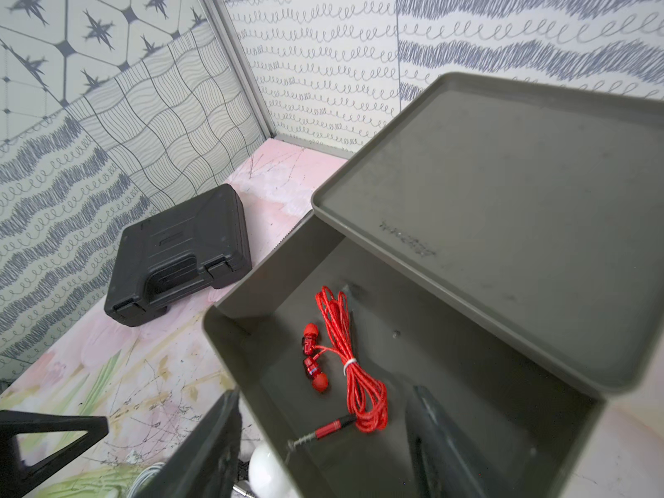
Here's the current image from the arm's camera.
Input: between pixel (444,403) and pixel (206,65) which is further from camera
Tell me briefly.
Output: Looks like pixel (206,65).
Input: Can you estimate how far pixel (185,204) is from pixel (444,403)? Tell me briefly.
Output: Roughly 20in in a straight line.
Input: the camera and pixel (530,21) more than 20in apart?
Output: No.
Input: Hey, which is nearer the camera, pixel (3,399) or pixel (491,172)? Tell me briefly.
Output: Pixel (491,172) sits closer.
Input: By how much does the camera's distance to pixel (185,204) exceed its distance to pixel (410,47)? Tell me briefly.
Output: Estimated 5in.
